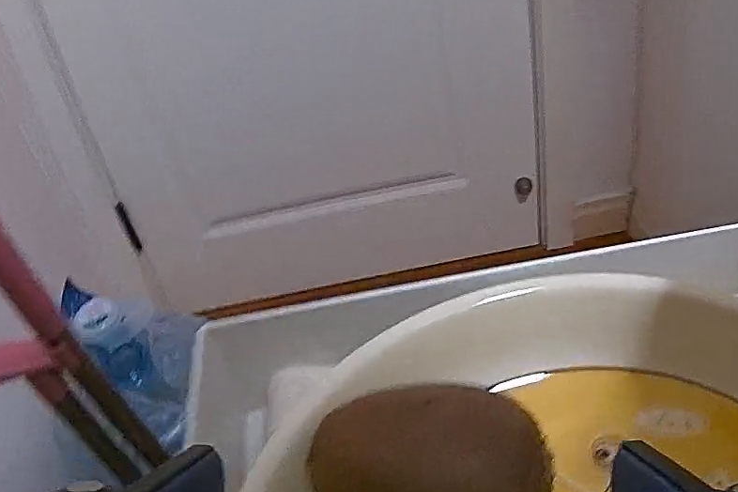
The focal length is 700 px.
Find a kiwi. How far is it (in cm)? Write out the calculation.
Pixel: (445, 472)
Endpoints: (309, 471), (551, 471)
Span in the image = 551 - 309 = 242 px
True span ≈ 6.6 cm
Distance = focal length * true span / span in the image = 700 * 6.6 / 242 = 19.1 cm
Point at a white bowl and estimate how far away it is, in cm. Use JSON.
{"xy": [492, 337], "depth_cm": 22.7}
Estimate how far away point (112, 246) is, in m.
1.221
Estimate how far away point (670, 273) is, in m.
0.240
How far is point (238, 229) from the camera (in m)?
1.271
